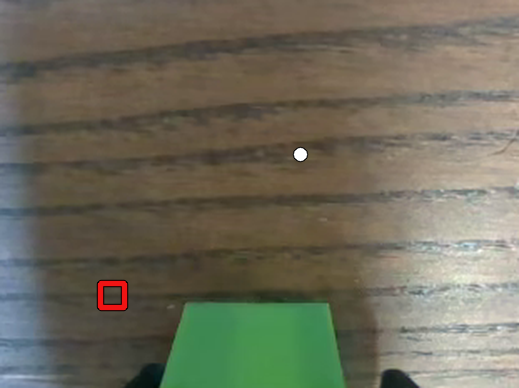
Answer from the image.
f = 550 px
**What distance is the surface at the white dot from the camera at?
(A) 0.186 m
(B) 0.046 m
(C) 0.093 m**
C

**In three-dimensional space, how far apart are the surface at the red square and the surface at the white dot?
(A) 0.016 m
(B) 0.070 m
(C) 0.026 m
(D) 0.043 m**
D

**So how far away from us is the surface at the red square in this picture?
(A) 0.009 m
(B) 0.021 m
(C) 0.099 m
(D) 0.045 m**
C

